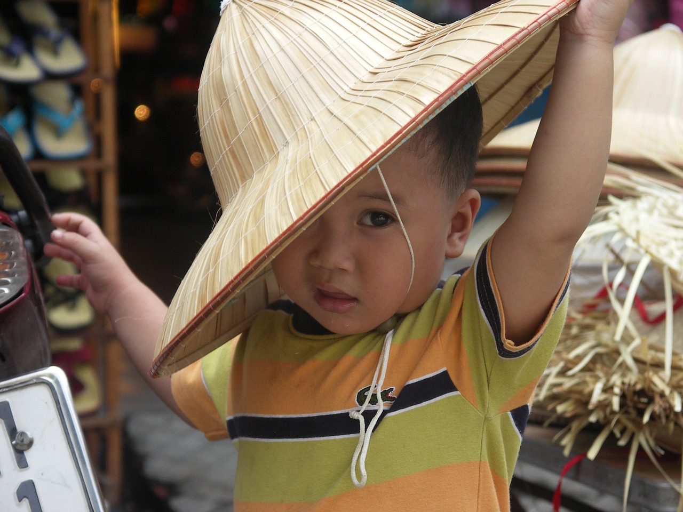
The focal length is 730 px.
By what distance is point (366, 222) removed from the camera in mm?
955

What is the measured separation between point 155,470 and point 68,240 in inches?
76.7

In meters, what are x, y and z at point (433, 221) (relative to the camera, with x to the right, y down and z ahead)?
(0.12, -0.05, 0.98)

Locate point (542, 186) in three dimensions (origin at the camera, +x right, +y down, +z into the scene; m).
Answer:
(0.25, -0.08, 0.89)

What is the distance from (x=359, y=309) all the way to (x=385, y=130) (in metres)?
0.30

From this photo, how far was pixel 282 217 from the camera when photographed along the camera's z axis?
0.81 m

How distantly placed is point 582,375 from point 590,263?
0.43 m

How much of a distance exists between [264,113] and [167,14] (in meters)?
9.50

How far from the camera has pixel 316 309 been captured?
3.30 ft

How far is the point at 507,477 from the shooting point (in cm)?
102

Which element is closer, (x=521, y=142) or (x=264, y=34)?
(x=264, y=34)

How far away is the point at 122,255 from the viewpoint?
708 cm

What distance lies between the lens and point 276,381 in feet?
3.69

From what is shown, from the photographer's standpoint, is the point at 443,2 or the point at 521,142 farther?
the point at 443,2

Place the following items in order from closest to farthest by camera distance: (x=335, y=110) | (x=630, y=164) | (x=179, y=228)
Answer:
(x=335, y=110) → (x=630, y=164) → (x=179, y=228)

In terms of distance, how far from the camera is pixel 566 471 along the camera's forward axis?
1.54 meters

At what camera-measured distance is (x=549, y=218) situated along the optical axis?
0.89 meters

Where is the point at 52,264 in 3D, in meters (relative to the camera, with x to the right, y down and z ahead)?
(-1.00, 0.03, 2.52)

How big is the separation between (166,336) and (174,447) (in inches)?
98.8

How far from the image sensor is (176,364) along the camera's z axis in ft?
3.55

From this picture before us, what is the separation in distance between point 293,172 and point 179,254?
6.84 metres

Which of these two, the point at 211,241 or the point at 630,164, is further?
the point at 630,164

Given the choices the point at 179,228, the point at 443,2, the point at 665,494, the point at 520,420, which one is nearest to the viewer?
the point at 520,420
